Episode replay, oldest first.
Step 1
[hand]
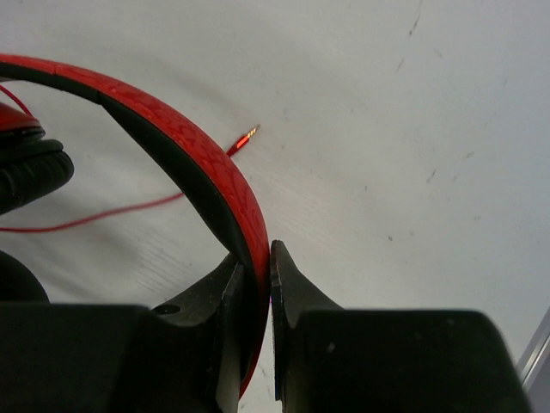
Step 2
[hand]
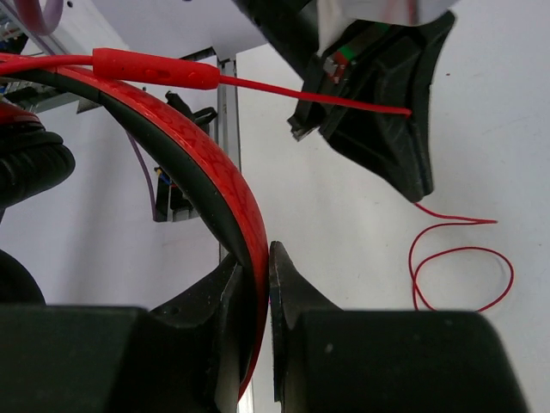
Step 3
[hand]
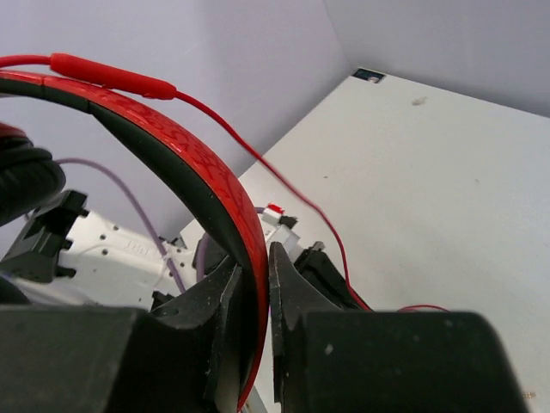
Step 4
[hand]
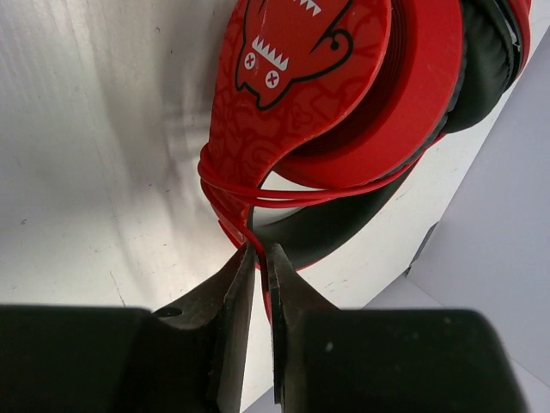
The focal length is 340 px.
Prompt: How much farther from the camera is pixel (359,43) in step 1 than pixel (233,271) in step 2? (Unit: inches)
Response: 7.3 inches

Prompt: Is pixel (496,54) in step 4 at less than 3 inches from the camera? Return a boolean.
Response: False

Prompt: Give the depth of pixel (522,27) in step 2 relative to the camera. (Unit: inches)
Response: 22.5 inches

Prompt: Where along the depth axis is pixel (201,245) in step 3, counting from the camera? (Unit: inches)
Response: 16.1 inches

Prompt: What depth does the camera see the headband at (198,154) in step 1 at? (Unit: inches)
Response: 4.1 inches

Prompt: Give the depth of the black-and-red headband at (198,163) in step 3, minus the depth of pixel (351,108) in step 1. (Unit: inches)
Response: -7.5 inches

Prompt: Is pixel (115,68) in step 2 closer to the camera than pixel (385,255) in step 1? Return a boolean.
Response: True

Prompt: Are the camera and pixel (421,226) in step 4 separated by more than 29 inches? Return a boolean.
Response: False

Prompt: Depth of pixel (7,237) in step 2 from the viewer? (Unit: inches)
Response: 26.4 inches

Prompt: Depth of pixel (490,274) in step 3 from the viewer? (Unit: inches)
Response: 19.5 inches

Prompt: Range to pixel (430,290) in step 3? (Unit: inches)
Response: 20.7 inches

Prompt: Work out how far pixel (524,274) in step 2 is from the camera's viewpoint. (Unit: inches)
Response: 15.5 inches

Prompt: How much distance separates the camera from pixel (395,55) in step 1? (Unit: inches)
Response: 11.8 inches

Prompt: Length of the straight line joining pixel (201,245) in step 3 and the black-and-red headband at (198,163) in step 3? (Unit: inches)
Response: 12.5 inches

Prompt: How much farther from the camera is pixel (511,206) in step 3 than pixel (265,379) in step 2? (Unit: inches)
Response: 4.8 inches

